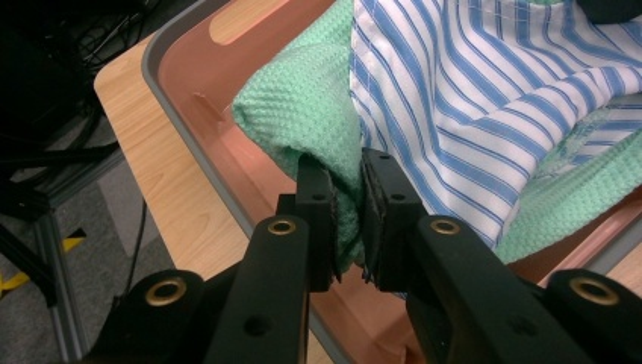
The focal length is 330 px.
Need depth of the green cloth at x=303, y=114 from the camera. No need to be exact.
9cm, roughly.

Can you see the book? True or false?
False.

